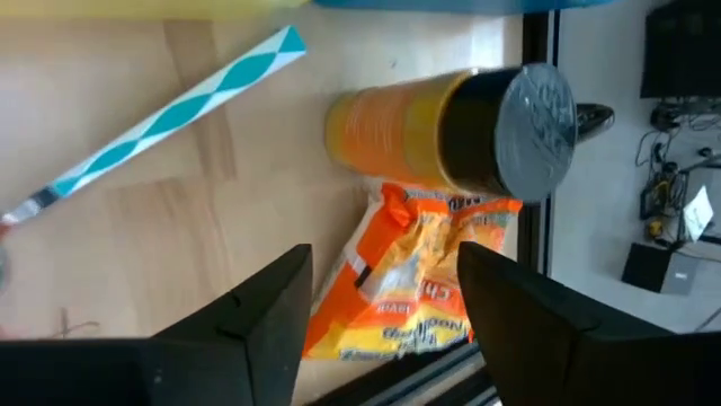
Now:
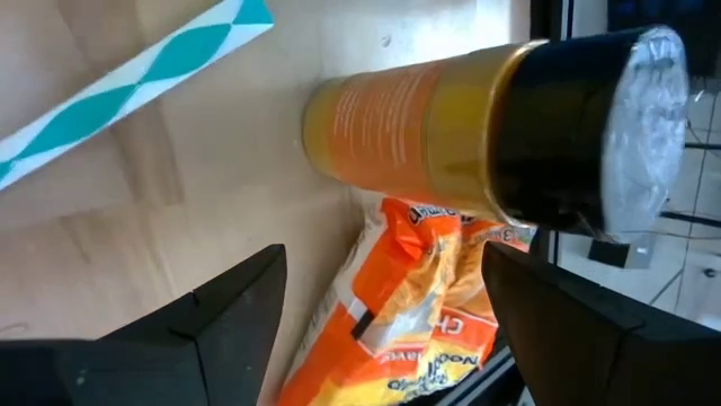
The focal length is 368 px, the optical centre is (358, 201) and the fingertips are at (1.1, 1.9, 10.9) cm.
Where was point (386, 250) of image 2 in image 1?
[382, 219]
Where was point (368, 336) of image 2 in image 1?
[367, 286]
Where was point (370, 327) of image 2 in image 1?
[368, 279]
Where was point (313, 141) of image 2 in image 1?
[332, 136]
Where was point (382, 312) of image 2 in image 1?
[377, 268]
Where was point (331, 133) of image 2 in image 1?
[344, 132]
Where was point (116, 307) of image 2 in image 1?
[187, 255]
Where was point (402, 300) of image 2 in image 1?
[393, 258]
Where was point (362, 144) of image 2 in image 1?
[365, 140]
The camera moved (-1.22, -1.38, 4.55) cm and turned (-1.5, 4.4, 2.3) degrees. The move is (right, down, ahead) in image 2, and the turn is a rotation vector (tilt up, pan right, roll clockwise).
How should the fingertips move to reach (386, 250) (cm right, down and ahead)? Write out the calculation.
In image 1: (382, 219)
Lens distortion: small
Corrected for the turn = (382, 219) rotated by (1.5, -4.4, -2.3) degrees = (354, 209)
Shift in y = 209 - 250 = -41 px
Pixels from centre = 209 - 201 = 8 px
Depth = (focal length × move down - pixels from centre × move ahead) / shift = (368 × (-1.38) - 8 × 4.55) / (-41) = (-507.84 - 36.4) / (-41) = -544.24 / (-41) = 13.3 cm
Right of the camera = (x - centre x) × depth / focal length = (386 - 358) × 13.3 / 368 = 1.0 cm
Down from the camera = (y - centre y) × depth / focal length = (250 - 201) × 13.3 / 368 = 1.8 cm
Offset = (right, down, depth) - fingertips = (1.0, 1.8, 13.3) - (1.1, 1.9, 10.9) = (-0.1, -0.1, 2.4) cm
Between the fingers? no
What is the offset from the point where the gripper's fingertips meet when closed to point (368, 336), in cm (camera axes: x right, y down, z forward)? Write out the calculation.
In image 1: (367, 286)
Lens distortion: small
Corrected for the turn = (367, 286) rotated by (1.5, -4.4, -2.3) degrees = (342, 276)
Shift in y = 276 - 336 = -60 px
Pixels from centre = 276 - 201 = 75 px
Depth = (focal length × move down - pixels from centre × move ahead) / shift = (368 × (-1.38) - 75 × 4.55) / (-60) = (-507.84 - 341.25) / (-60) = -849.09 / (-60) = 14.2 cm
Right of the camera = (x - centre x) × depth / focal length = (368 - 358) × 14.2 / 368 = 0.4 cm
Down from the camera = (y - centre y) × depth / focal length = (336 - 201) × 14.2 / 368 = 5.2 cm
Offset = (right, down, depth) - fingertips = (0.4, 5.2, 14.2) - (1.1, 1.9, 10.9) = (-0.7, 3.3, 3.3) cm
Between the fingers? no
